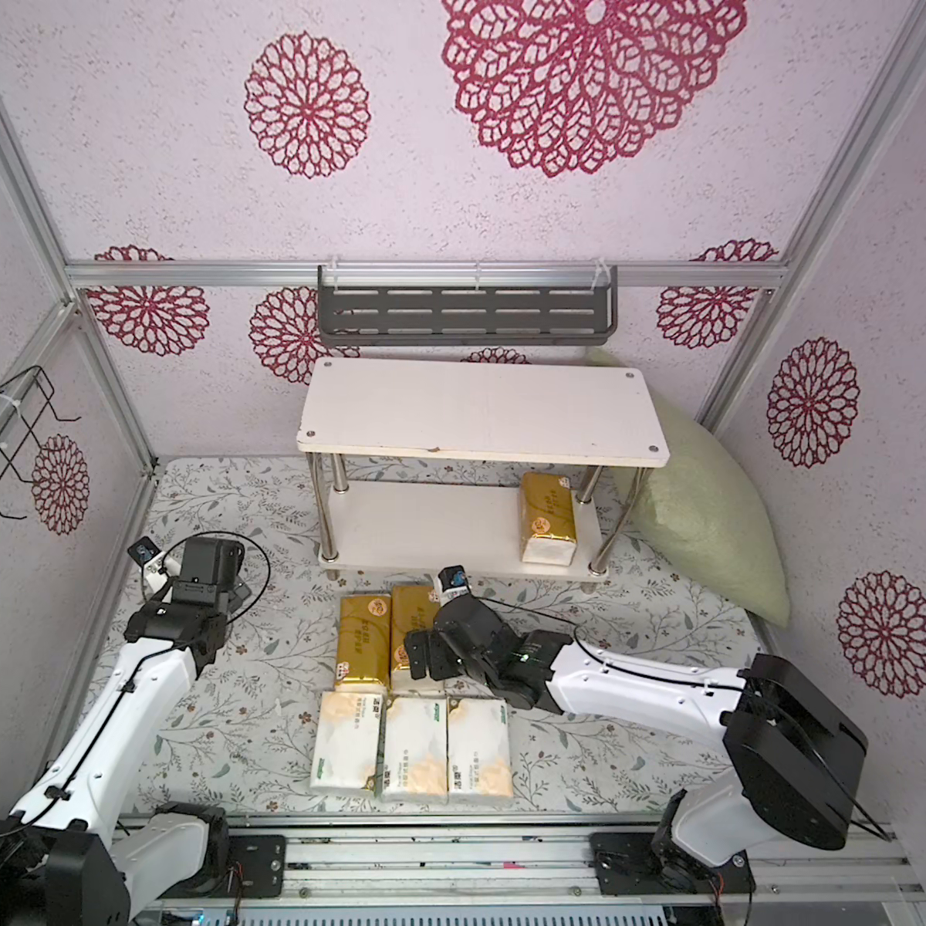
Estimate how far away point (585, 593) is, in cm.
103.1
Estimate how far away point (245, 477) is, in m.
1.212
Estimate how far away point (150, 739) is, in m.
0.501
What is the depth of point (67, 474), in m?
0.995
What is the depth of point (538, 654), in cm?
63.1
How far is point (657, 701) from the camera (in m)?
0.521
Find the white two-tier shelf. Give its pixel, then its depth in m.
(604, 413), 0.813 m
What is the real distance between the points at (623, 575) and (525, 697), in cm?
53.6
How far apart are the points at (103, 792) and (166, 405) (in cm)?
89.0
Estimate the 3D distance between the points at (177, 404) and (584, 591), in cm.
87.3
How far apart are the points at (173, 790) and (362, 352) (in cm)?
79.8
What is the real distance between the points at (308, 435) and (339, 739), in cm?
43.0
